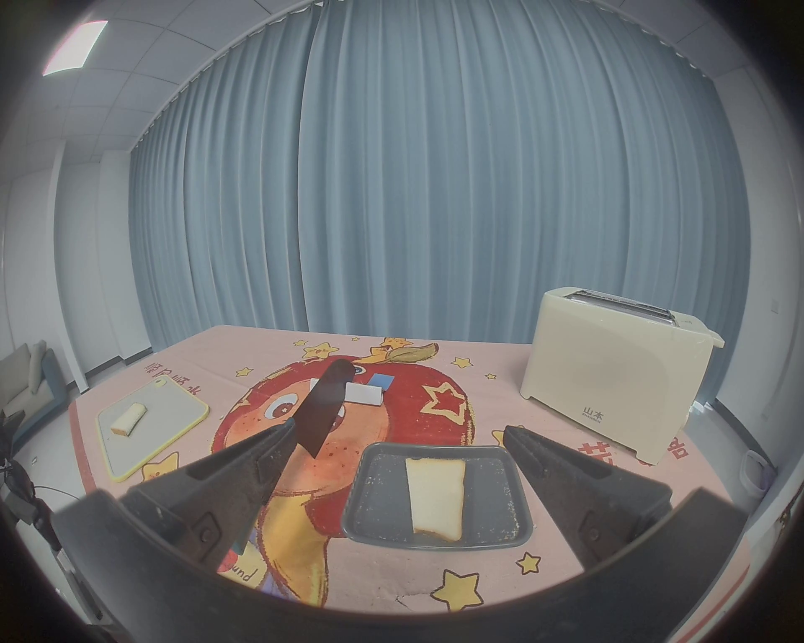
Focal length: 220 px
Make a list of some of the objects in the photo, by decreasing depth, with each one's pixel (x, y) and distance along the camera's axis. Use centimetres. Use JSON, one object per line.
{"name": "dark gray tray", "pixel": [480, 482], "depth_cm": 17.4}
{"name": "bread slice", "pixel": [436, 486], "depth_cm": 16.4}

